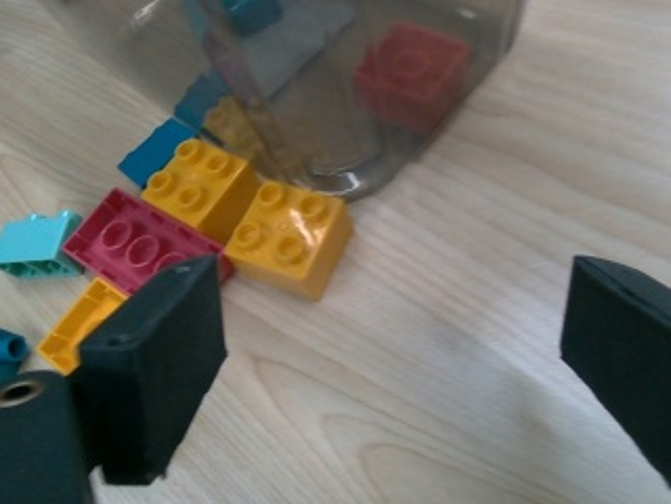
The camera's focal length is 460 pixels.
### distance from the red brick at x=414, y=72 to the dark pink brick at x=137, y=246, in centimetres? Roughly is fine.
around 12 cm

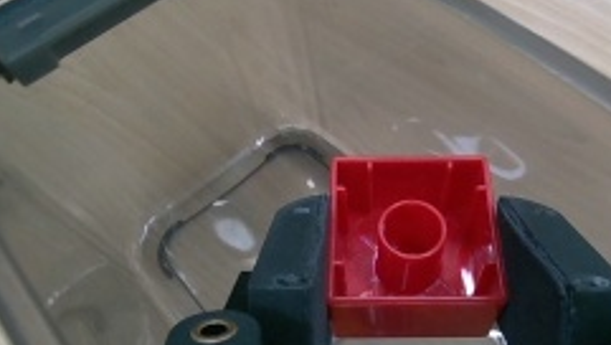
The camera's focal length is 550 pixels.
### distance from point x=138, y=188 to point x=599, y=277, in centimetres? Roughly is fine.
around 27 cm

